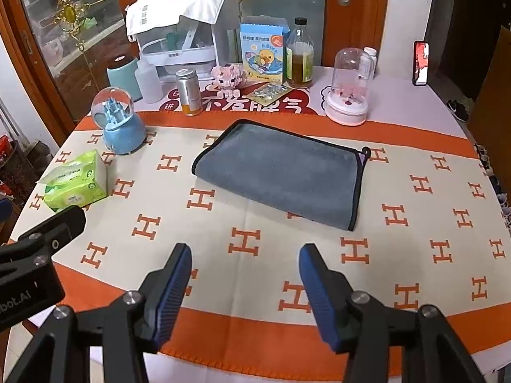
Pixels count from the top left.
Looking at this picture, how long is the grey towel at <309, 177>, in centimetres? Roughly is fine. Approx. 30 centimeters.
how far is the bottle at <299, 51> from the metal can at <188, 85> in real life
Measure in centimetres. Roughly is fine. Approx. 30 centimeters.
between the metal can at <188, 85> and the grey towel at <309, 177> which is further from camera The metal can.
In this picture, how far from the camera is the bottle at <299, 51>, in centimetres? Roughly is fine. Approx. 57 centimeters.
